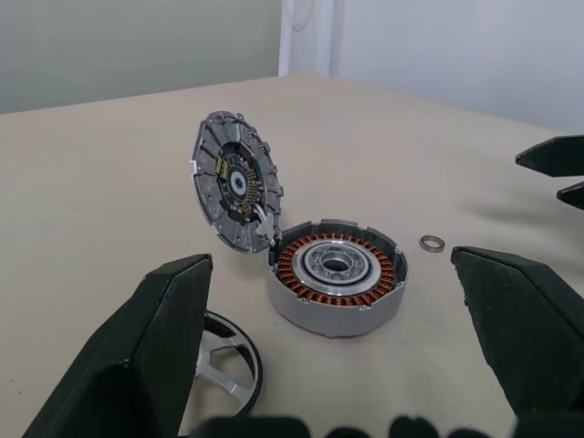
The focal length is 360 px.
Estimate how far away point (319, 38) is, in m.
0.97
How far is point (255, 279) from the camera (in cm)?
24.0
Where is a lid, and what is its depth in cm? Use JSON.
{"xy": [240, 192], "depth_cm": 21.1}
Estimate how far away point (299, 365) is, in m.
0.19
